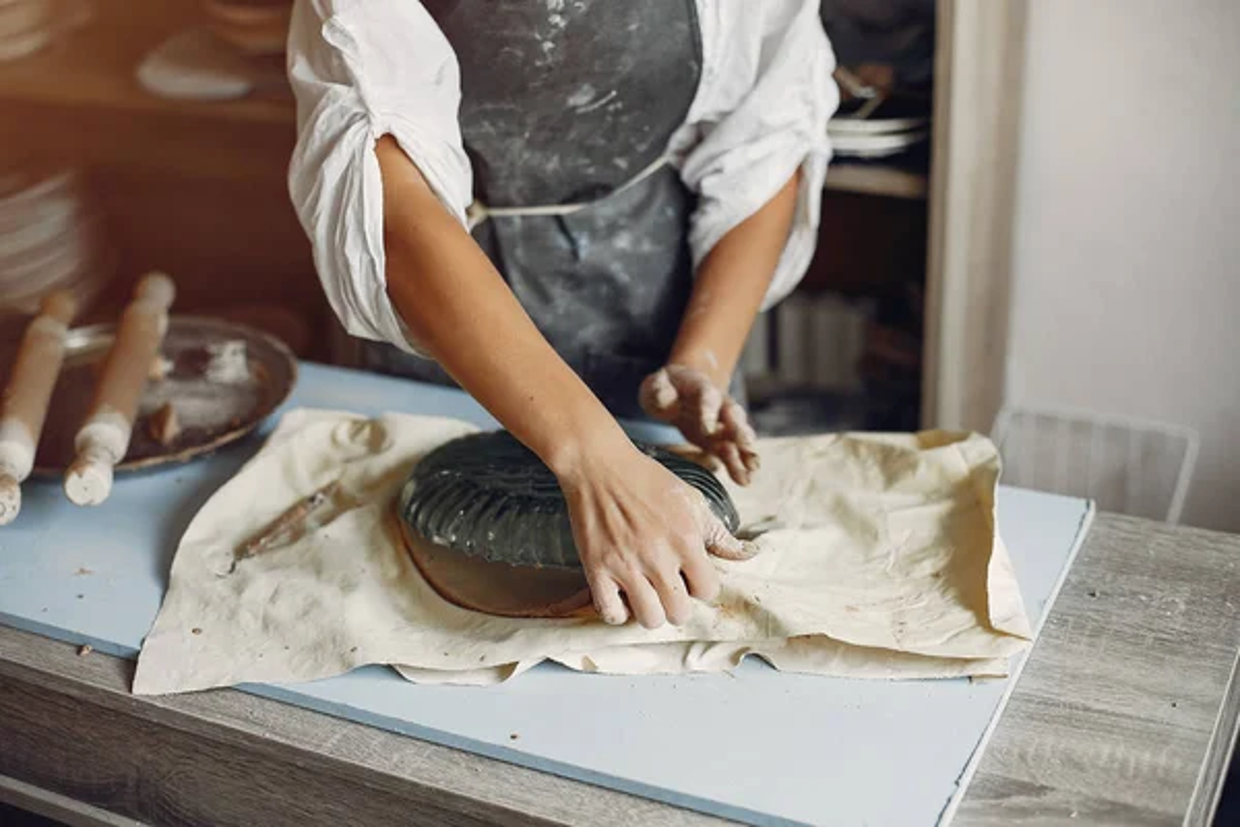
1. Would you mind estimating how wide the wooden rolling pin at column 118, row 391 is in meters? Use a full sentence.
Side to side, the width of the wooden rolling pin at column 118, row 391 is about 0.04m.
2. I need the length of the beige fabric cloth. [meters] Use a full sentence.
At its longest, the beige fabric cloth measures roughly 0.78m.
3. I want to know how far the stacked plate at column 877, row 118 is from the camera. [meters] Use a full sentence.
Seen from the camera, the stacked plate at column 877, row 118 lies at a depth of 2.93m.
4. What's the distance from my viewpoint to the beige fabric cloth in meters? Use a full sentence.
The beige fabric cloth lies at roughly 1.95m from the camera.
